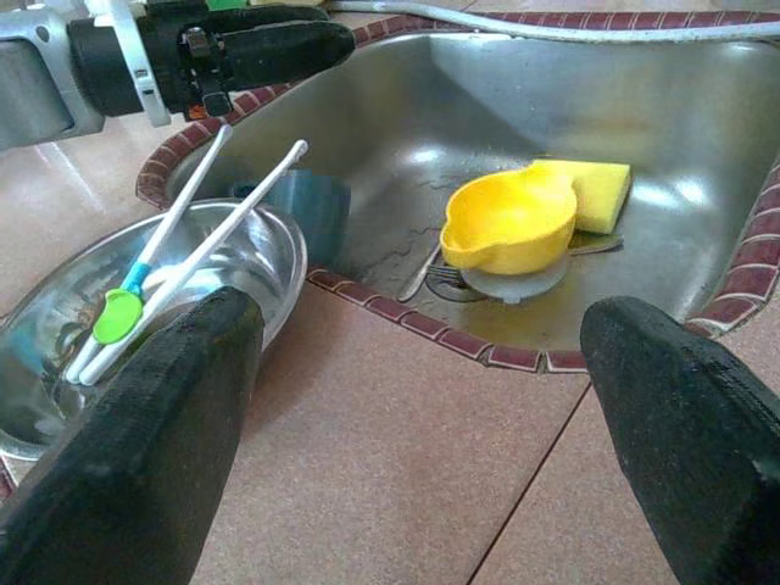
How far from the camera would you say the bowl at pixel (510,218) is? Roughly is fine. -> Approximately 422 millimetres
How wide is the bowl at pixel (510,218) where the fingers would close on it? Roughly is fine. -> Approximately 106 millimetres
